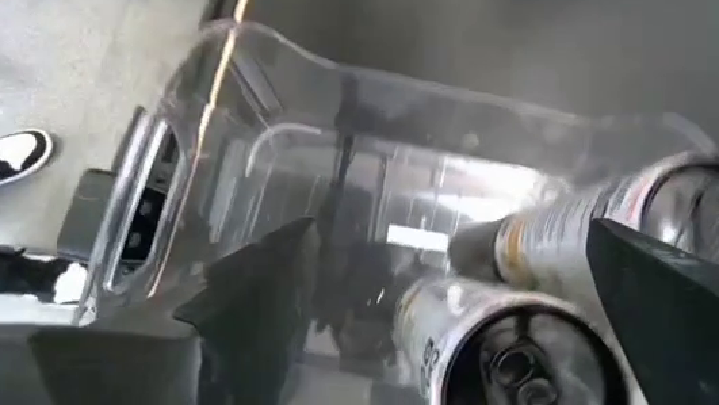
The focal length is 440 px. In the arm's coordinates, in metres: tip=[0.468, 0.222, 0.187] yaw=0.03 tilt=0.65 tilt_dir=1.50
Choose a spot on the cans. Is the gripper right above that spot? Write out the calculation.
Cans: pixel (674, 210)
Where the gripper would land: (406, 274)
Gap right in the picture ≈ 0.075 m
Gap up in the picture ≈ 0.013 m
Picture right, in the arm's axes = (cos(yaw), sin(yaw)) = (cos(0.03), sin(0.03)) = (1.000, 0.030)
Picture up, in the arm's axes = (-sin(yaw), cos(yaw)) = (-0.030, 1.000)
Move = gap right · picture right + gap up · picture up = 0.075 · (1.000, 0.030) + 0.013 · (-0.030, 1.000) = (0.075, 0.015) m
Goal = tip + move = (0.468, 0.222) + (0.075, 0.015) = (0.543, 0.237) m
Distance to move = √(0.075² + 0.015²) = 0.076 m
Lined up (within 0.02 m)? 0.076 ≥ 0.02, so no
